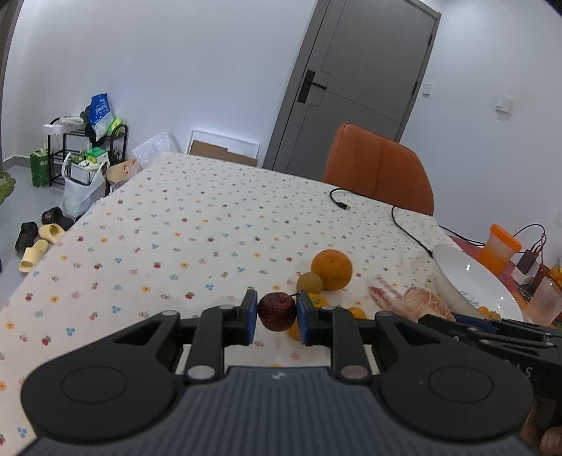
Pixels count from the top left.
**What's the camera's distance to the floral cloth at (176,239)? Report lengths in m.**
The distance between the lens and the floral cloth at (176,239) is 0.255 meters.

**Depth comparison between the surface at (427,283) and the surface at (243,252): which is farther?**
As for the surface at (427,283) and the surface at (243,252), the farther away is the surface at (427,283).

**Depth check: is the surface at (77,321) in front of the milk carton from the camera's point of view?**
I'd need a view that shows the milk carton, and this one doesn't.

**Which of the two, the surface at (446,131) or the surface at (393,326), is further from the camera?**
Comparing the surface at (446,131) with the surface at (393,326), the object at greater depth is the surface at (446,131).

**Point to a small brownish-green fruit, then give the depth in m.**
(310,282), 0.232 meters

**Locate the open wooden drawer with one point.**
This image doesn't seem to have an open wooden drawer in it.

